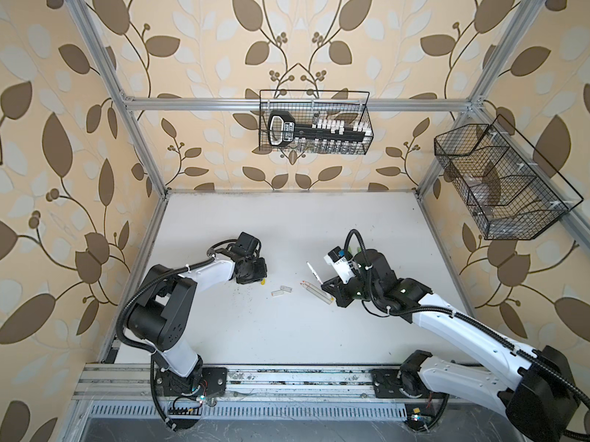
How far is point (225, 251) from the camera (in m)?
0.704
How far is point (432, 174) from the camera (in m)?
1.166
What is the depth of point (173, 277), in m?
0.516
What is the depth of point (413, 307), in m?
0.541
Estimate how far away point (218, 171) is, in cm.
120.8
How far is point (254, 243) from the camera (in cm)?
78.1
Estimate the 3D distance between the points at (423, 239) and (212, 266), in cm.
85.2
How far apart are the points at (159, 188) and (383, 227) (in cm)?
100.1
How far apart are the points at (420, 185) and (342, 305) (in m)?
0.820
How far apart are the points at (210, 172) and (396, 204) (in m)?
0.835
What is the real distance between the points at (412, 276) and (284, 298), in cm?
46.2
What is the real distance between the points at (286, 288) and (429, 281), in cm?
49.9
